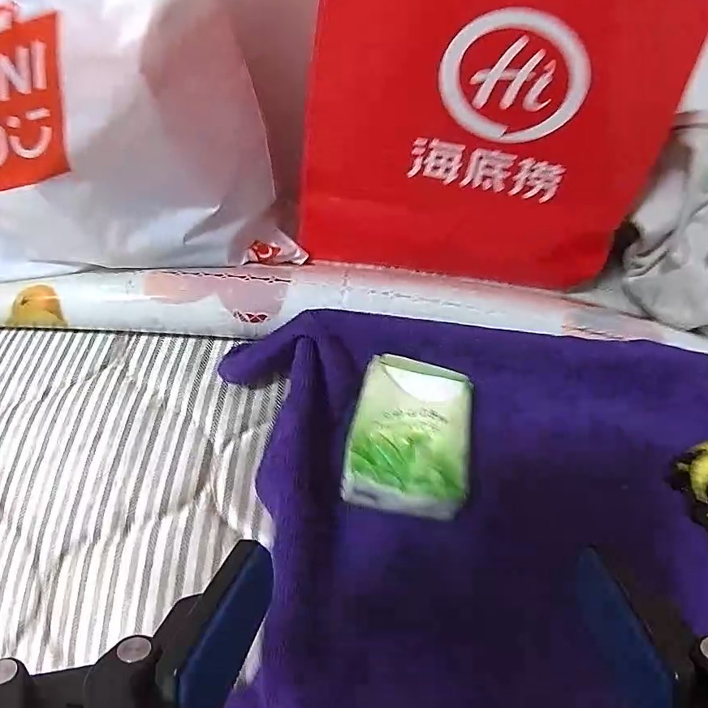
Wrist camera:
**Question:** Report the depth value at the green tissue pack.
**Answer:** 0.229 meters

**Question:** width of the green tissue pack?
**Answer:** 0.056 meters

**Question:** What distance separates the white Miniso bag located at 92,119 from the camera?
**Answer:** 0.163 meters

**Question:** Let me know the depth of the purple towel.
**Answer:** 0.197 meters

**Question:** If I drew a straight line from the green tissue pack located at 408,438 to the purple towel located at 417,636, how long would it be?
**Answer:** 0.089 meters

